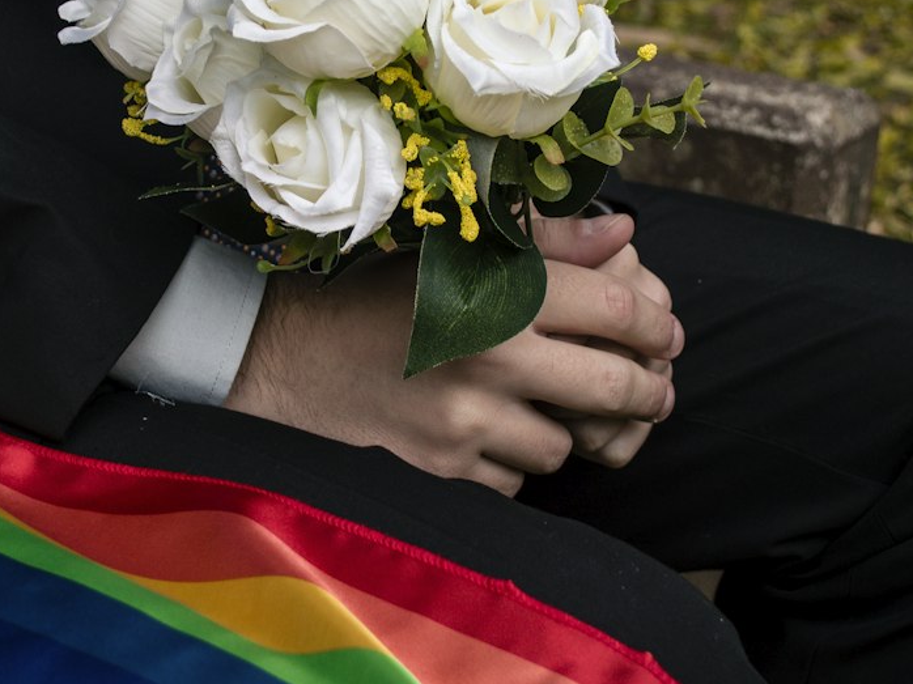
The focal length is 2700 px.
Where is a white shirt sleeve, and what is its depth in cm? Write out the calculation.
Pixel: (198, 326)
Edges: (156, 394), (242, 251)
Size in the image = √((242 - 156)² + (394 - 251)²) = 167 px
True size ≈ 6.6 cm
Depth = focal length · true size / size in the image = 2700 · 6.6 / 167 = 106.7 cm
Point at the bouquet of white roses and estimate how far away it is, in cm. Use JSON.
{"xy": [378, 39], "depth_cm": 93.6}
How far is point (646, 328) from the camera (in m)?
1.067
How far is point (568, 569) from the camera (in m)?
0.990
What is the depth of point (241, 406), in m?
1.079
